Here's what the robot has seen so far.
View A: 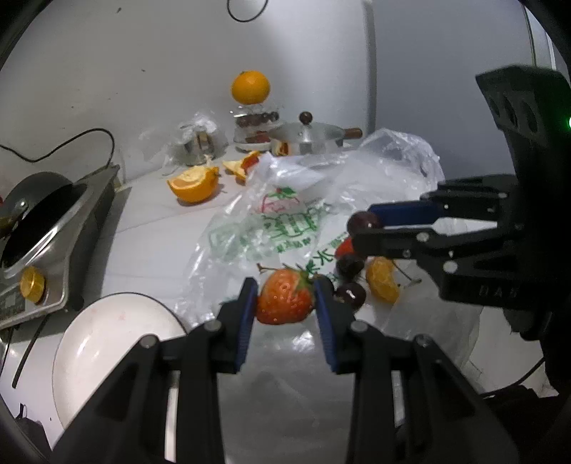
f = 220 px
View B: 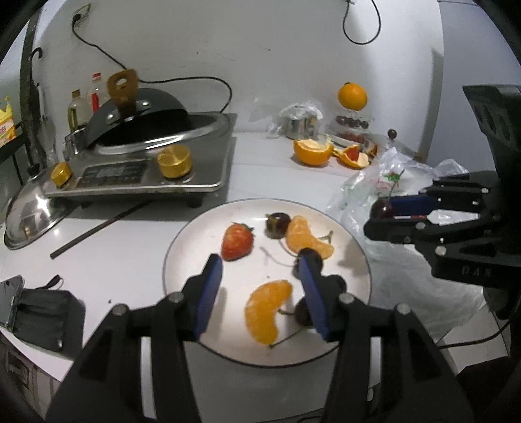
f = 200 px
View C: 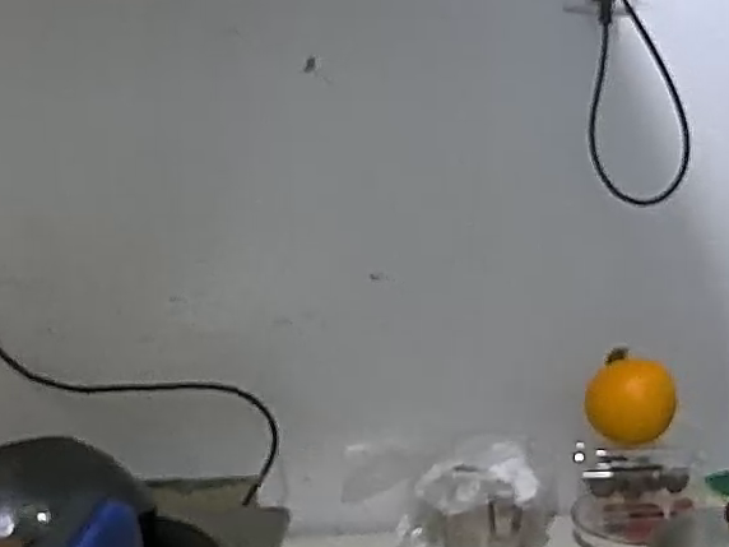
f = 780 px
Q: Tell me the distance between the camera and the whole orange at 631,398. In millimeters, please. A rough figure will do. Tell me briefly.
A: Approximately 753 mm.
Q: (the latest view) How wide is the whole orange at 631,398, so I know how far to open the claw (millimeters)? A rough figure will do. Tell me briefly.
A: Something like 97 mm.
